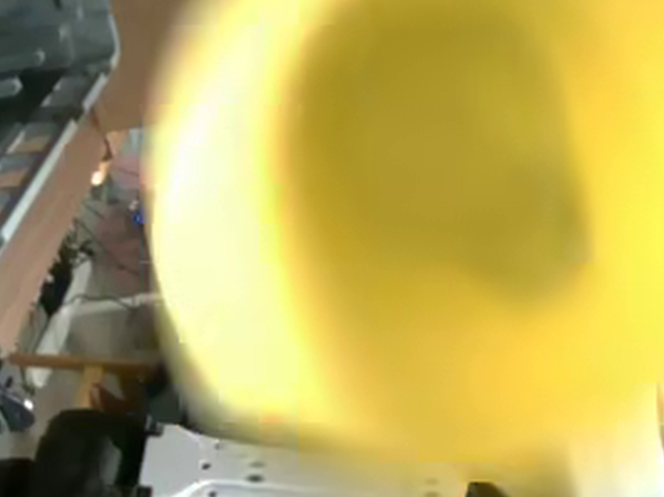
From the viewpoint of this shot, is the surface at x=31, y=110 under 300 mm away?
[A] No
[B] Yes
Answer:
A
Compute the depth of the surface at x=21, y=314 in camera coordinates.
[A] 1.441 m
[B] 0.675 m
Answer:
B
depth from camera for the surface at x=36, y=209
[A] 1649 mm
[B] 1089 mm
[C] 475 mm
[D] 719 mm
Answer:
D
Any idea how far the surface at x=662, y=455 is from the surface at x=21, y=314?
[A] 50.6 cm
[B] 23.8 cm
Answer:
A
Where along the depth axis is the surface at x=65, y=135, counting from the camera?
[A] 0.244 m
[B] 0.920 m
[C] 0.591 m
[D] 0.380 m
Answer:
C
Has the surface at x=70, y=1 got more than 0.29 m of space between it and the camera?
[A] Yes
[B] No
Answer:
A
